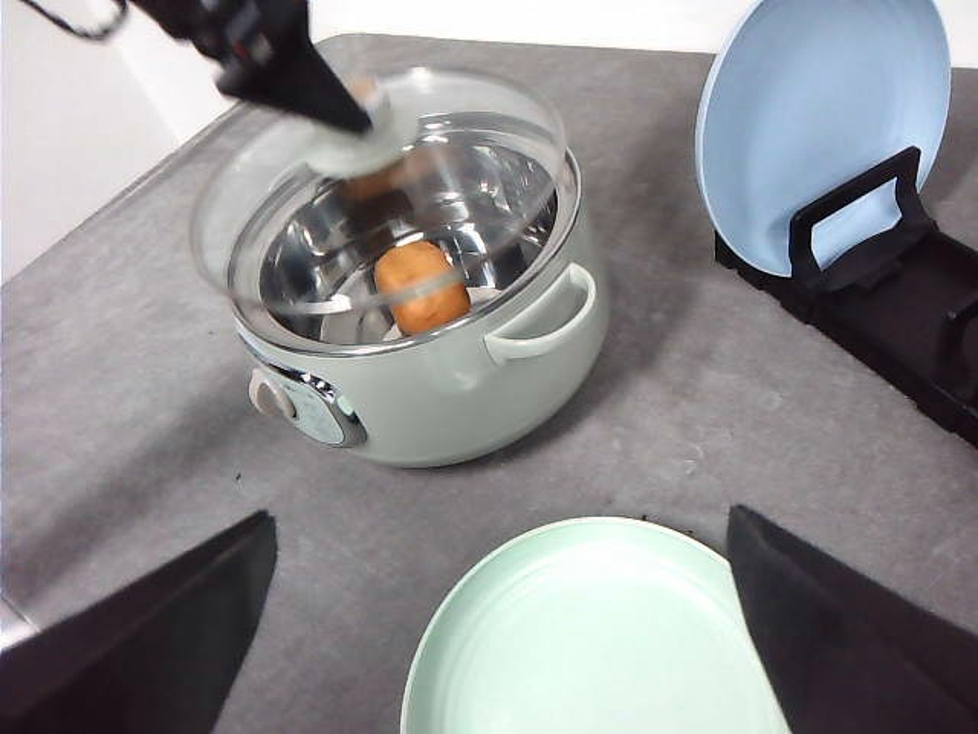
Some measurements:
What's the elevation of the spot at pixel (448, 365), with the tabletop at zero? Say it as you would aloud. four inches
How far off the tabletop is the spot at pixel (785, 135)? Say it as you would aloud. four inches
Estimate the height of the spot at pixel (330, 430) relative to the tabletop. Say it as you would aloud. three inches
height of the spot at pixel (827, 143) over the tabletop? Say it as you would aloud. three inches
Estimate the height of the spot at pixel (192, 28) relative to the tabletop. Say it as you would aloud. eleven inches
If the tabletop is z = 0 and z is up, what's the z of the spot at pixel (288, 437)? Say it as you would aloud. zero inches
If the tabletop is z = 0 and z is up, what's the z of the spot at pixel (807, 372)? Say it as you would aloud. zero inches
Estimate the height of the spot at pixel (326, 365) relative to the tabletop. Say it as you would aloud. five inches
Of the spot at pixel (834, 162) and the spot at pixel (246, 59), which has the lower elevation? the spot at pixel (834, 162)
